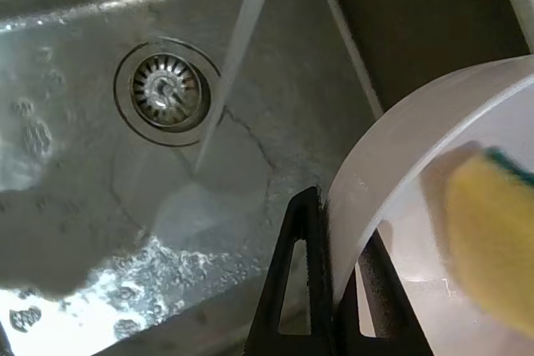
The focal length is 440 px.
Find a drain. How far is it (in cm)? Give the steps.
Pixel: (165, 78)
Endpoints: (117, 70), (211, 110)
Apparent span = sqrt((211 - 117)^2 + (110 - 70)^2) = 102 px
True span: about 10.5 cm
Depth = focal length * true span / apparent span = 440 * 10.5 / 102 = 45.3 cm
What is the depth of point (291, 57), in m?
0.517
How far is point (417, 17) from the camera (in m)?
0.456
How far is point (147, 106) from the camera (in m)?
0.462
